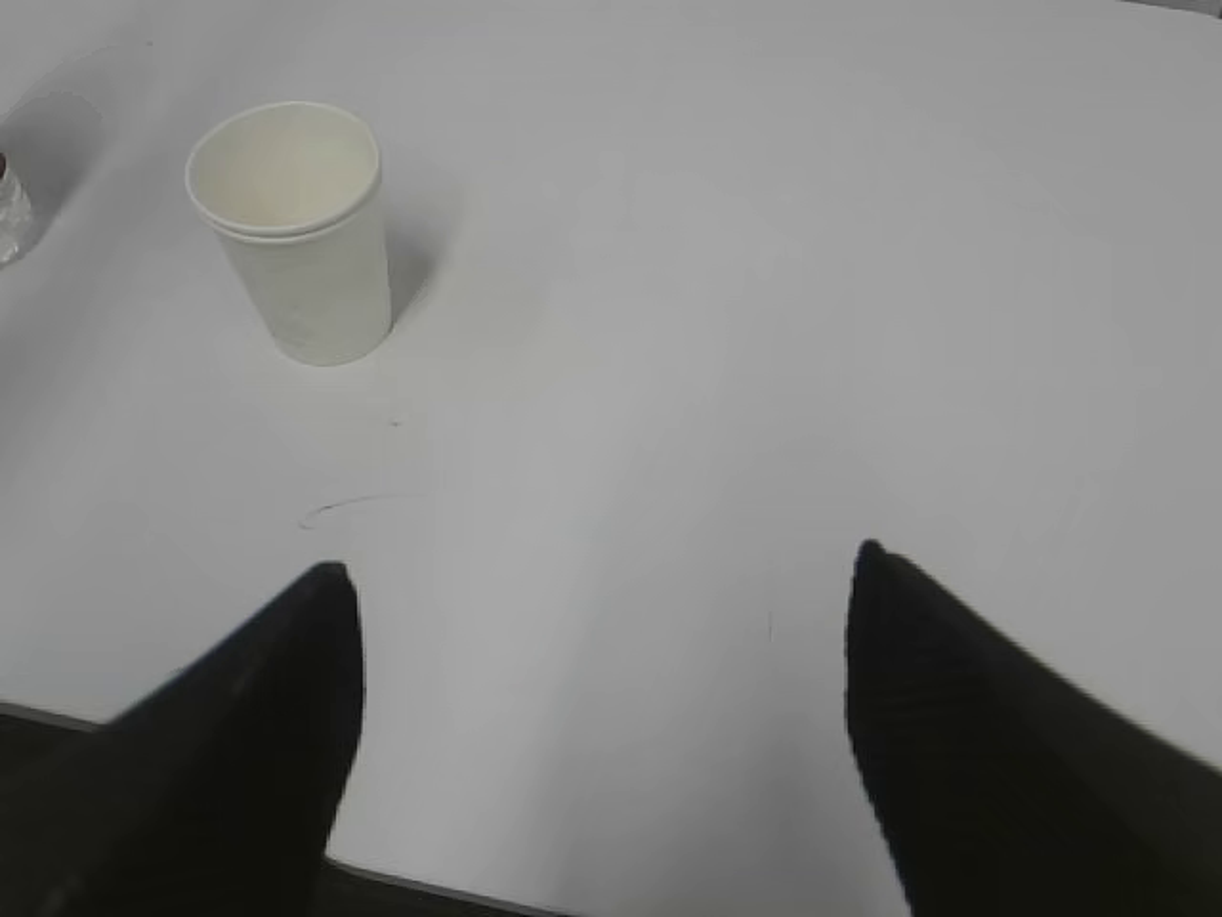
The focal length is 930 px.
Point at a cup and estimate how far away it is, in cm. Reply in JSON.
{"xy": [287, 176], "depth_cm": 38.8}
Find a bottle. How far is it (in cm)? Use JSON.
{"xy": [14, 205], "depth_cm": 44.2}
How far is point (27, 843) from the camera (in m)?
0.064
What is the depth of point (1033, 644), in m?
0.351
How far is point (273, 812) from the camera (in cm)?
9.2
